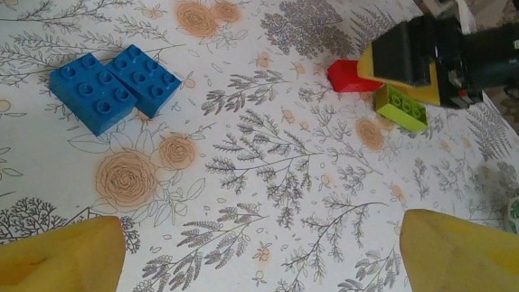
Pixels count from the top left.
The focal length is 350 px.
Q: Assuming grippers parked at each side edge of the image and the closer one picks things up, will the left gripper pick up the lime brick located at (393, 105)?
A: No
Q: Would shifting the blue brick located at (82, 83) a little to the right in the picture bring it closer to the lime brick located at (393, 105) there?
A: Yes
